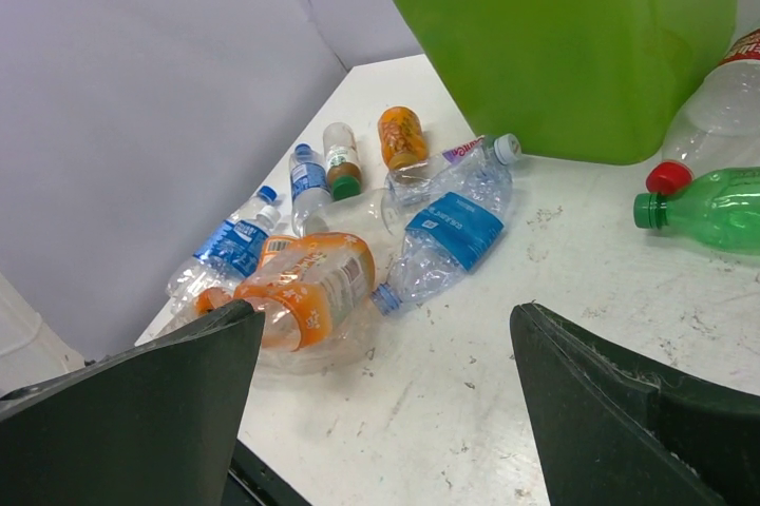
- With x increasing toward the image's left edge, which of the green bottle near [759, 210] or the white cap near [507, 147] has the larger x?
- The white cap.
- Want the white cap near [507, 147] closer to the image centre? Push it from which side, right or left?
- Right.
- Which would a lidar pulse from the camera bounce back from later: the white cap near [507, 147] or the green bottle near [759, 210]?
- The white cap.
